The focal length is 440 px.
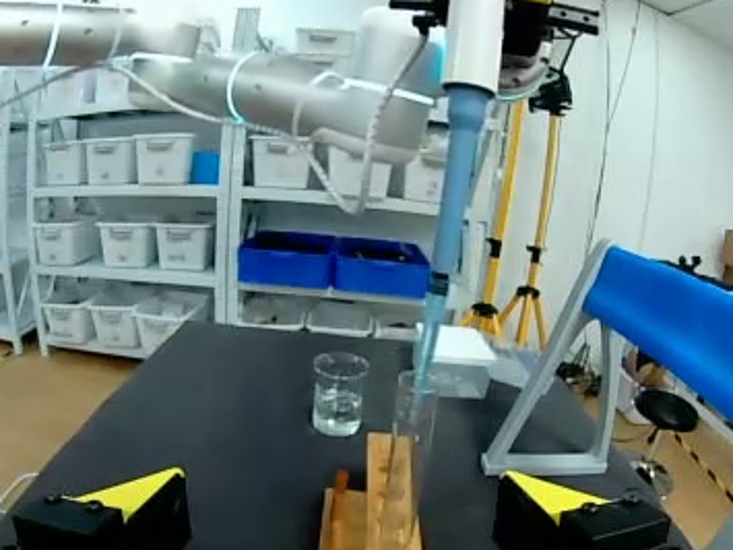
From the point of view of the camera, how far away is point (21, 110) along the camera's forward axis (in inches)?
70.98

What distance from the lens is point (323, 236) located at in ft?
7.899

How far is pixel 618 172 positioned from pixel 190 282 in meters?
2.563

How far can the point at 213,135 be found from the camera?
2202 millimetres

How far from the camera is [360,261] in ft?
6.101

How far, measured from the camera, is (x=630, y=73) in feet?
7.353

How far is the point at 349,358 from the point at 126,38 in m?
0.552

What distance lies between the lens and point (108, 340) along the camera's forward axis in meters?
1.977

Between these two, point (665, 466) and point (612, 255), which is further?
point (665, 466)

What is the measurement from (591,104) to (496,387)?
2.364m

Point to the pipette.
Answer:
(465, 27)

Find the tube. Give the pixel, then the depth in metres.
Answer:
(409, 441), 0.205 metres

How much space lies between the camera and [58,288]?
2.165 meters

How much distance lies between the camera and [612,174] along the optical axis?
2.388m

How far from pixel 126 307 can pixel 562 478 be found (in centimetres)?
207.3

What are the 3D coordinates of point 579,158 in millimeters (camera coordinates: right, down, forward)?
(1278, -730, 2349)

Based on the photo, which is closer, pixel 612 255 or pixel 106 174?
pixel 612 255

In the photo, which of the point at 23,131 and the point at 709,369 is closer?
the point at 709,369

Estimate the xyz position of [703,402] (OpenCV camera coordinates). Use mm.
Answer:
(2205, 736, 2114)
